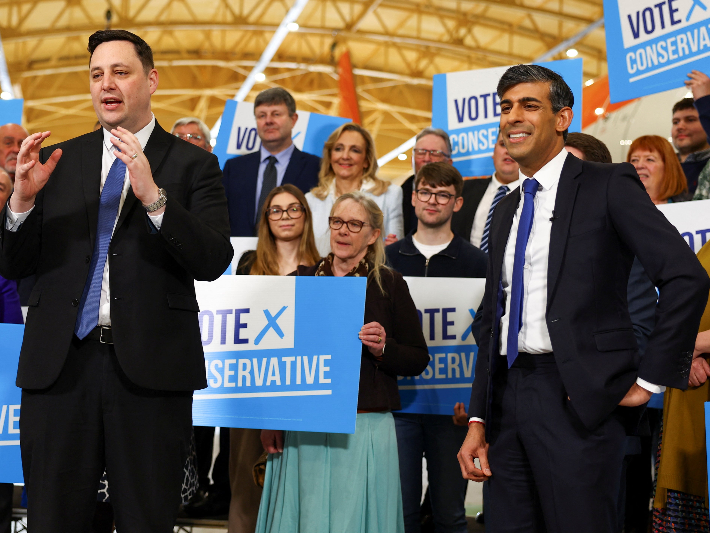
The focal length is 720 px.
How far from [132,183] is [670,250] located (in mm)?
1240

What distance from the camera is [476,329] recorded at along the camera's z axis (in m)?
2.41

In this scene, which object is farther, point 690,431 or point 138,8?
point 138,8

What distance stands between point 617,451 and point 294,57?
1401 cm

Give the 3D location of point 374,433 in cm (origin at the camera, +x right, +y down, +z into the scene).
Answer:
(7, 63, 272)

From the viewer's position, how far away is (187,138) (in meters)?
4.21

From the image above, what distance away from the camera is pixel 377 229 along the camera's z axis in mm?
3012

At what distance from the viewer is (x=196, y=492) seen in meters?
3.69

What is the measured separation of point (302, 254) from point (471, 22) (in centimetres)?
1165

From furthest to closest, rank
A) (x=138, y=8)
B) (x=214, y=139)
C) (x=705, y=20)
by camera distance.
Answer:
(x=214, y=139)
(x=138, y=8)
(x=705, y=20)

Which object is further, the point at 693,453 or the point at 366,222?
the point at 366,222

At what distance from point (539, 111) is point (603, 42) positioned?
13.2m

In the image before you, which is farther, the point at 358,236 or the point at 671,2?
the point at 671,2

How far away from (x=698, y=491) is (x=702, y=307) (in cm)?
91

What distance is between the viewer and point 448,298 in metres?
3.11

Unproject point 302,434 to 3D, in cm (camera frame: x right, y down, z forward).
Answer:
(-20, 63, 273)

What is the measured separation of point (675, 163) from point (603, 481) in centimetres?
230

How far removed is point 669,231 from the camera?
173 cm

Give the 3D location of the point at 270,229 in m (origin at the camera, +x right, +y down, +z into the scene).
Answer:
(-0.39, -0.17, 3.29)

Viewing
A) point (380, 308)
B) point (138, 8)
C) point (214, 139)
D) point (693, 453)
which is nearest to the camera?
point (693, 453)

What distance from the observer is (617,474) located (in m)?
1.79

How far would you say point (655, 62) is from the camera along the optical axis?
11.7 feet

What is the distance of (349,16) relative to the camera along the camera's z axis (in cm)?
1365
